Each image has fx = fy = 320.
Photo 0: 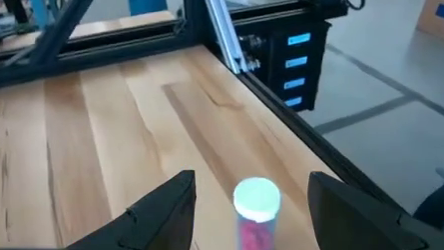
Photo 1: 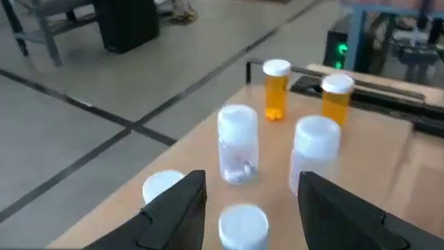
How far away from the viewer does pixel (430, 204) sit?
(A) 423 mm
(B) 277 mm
A

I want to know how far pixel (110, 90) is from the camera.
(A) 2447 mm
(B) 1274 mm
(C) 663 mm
A

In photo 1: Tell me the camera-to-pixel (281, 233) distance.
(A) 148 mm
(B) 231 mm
B

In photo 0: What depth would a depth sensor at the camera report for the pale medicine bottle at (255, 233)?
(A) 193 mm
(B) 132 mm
A

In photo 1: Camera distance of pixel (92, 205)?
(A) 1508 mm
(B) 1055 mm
A

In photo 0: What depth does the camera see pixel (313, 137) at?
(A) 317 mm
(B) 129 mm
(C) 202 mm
A

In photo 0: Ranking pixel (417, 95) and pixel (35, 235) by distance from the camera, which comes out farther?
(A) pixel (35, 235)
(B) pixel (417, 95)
B

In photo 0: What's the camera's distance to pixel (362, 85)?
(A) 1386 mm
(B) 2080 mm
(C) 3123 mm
B

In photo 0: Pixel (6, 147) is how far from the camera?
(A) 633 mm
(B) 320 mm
B

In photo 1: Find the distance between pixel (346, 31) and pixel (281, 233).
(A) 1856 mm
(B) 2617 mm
A

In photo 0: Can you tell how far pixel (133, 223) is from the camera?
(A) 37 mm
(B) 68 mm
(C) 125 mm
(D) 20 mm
B

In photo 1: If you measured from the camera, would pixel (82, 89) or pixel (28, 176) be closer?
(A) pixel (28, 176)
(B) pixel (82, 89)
A

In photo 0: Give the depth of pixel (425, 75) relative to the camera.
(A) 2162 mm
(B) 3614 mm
A

